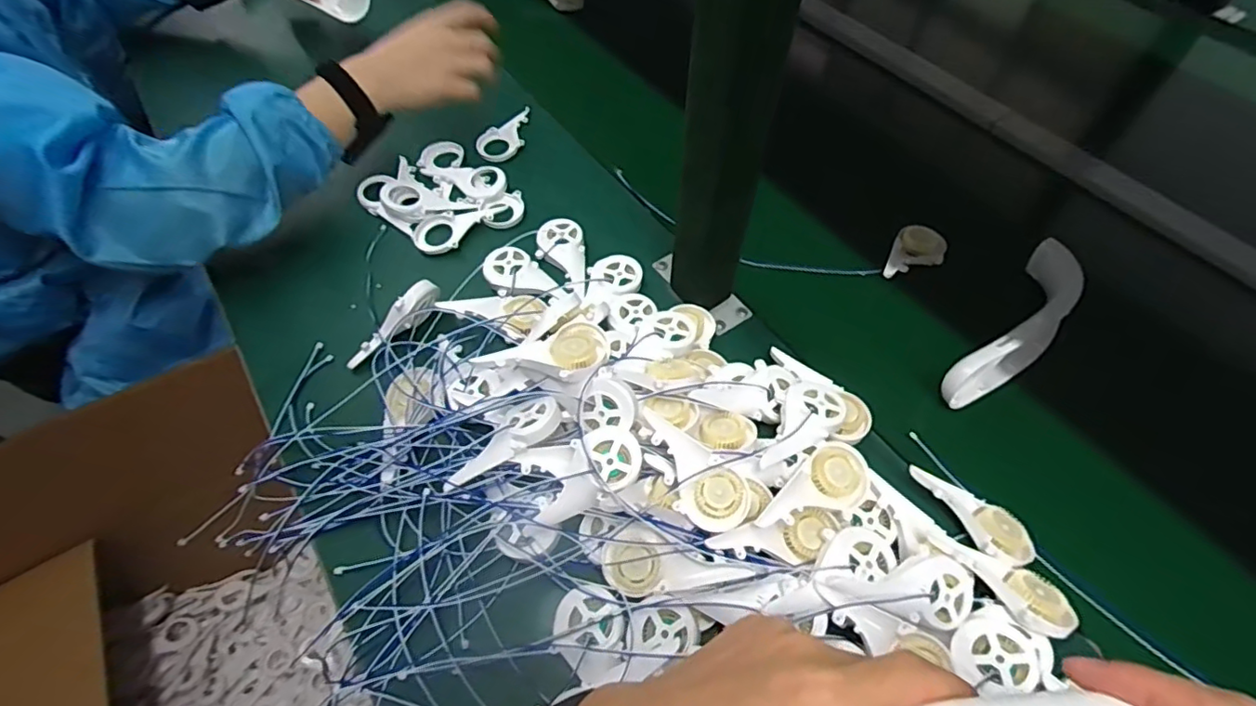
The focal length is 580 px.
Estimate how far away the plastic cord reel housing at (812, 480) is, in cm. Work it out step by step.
Edge pixels: (835, 441), (767, 526)
Actual size ≈ 7.2 cm
Size in the image = √((835 - 767)² + (526 - 441)²) = 109 px
Distance = focal length · actual size / size in the image = 580 · 7.2 / 109 = 38.3 cm
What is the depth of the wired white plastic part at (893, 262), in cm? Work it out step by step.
Edge pixels: (640, 204), (941, 263)
Actual size ≈ 30.6 cm
Size in the image = √((941 - 640)² + (263 - 204)²) = 307 px
Distance = focal length · actual size / size in the image = 580 · 30.6 / 307 = 57.8 cm
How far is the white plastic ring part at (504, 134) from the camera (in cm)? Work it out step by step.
Edge pixels: (475, 150), (529, 120)
Actual size ≈ 6.8 cm
Size in the image = √((529 - 475)² + (150 - 120)²) = 62 px
Distance = focal length · actual size / size in the image = 580 · 6.8 / 62 = 63.6 cm
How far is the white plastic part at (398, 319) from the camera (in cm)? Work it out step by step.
Edge pixels: (350, 370), (435, 284)
Actual size ≈ 10.0 cm
Size in the image = √((435 - 350)² + (370 - 284)²) = 121 px
Distance = focal length · actual size / size in the image = 580 · 10.0 / 121 = 47.9 cm
